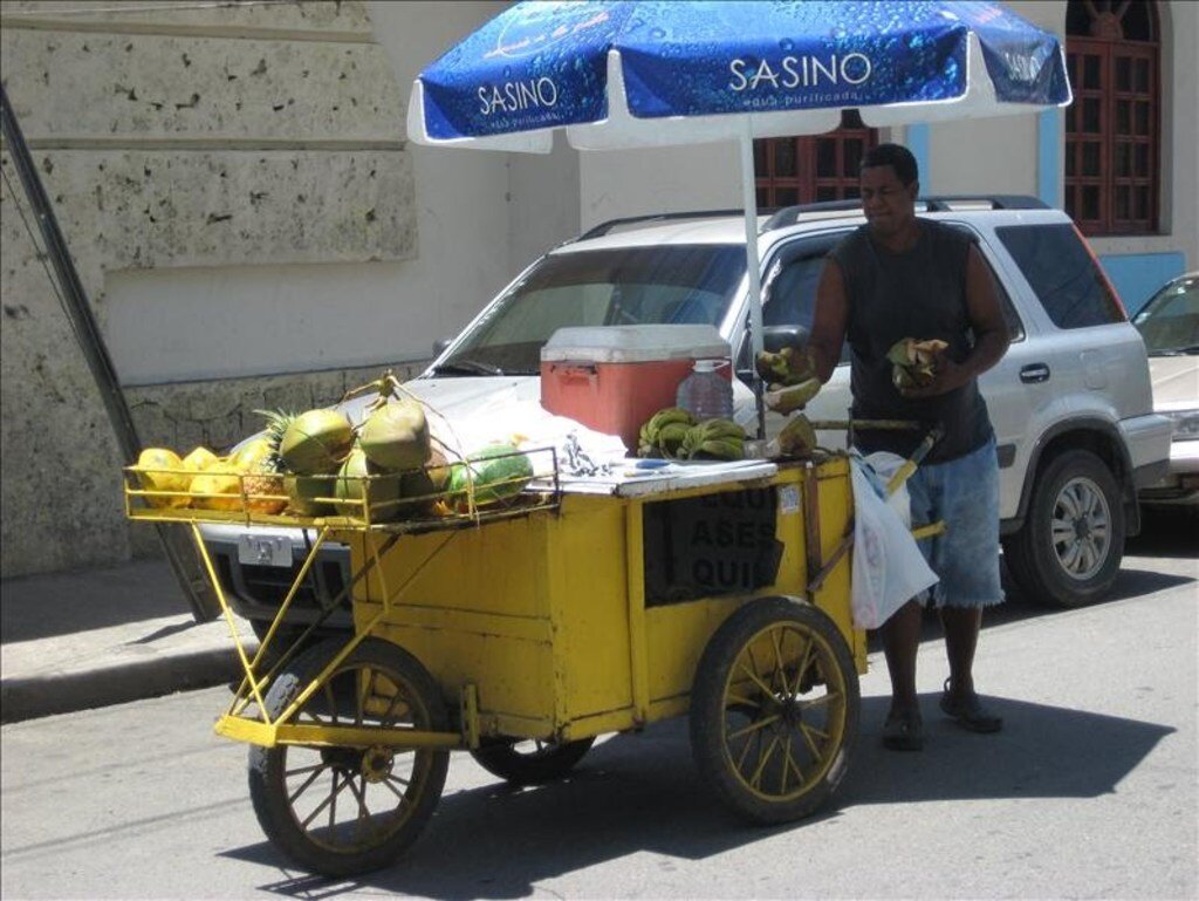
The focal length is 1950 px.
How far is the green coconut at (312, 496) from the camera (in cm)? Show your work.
Edge pixels: (285, 486), (334, 486)
Real size ≈ 13.0 cm
Size in the image = 334 - 285 = 49 px
Depth = focal length * real size / size in the image = 1950 * 13.0 / 49 = 517.3 cm
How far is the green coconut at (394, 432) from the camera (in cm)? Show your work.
Edge pixels: (357, 437), (430, 437)
Real size ≈ 18.9 cm
Size in the image = 430 - 357 = 73 px
Depth = focal length * real size / size in the image = 1950 * 18.9 / 73 = 504.9 cm
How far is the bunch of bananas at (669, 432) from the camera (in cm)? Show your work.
Edge pixels: (642, 426), (693, 426)
Real size ≈ 15.6 cm
Size in the image = 693 - 642 = 51 px
Depth = focal length * real size / size in the image = 1950 * 15.6 / 51 = 596.5 cm
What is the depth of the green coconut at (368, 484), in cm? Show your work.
Edge pixels: (358, 446), (358, 518)
Real size ≈ 18.8 cm
Size in the image = 518 - 446 = 72 px
Depth = focal length * real size / size in the image = 1950 * 18.8 / 72 = 509.2 cm
